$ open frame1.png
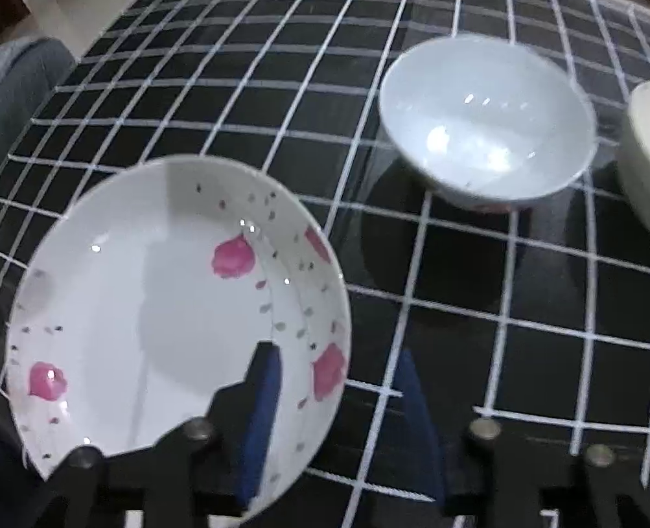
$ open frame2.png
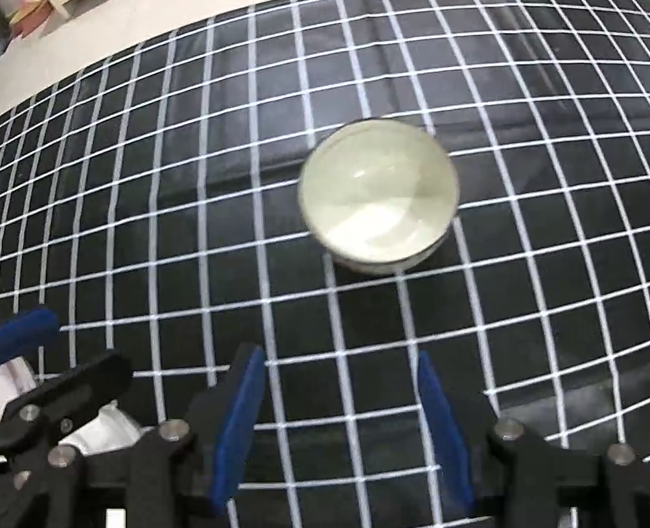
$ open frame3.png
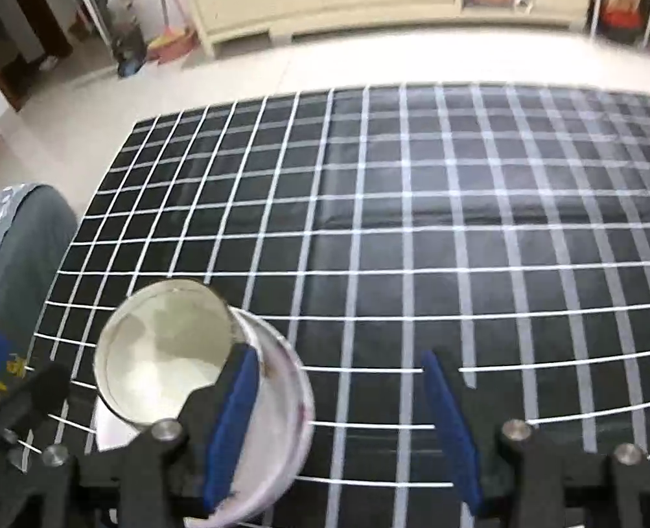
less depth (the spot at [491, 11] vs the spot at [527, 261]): spot at [527, 261]
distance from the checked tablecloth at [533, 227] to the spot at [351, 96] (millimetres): 327
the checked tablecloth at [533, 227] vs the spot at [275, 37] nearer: checked tablecloth at [533, 227]
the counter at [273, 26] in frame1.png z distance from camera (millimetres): 319
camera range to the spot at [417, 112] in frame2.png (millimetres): 331
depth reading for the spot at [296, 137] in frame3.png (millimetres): 523
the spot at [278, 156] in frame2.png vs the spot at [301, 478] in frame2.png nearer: spot at [301, 478] in frame2.png
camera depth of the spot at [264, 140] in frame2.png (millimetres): 349
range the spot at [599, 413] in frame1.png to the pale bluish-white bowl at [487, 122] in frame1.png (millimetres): 180
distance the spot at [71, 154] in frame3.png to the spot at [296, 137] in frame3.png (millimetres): 1618
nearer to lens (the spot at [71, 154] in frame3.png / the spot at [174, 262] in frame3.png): spot at [174, 262] in frame3.png
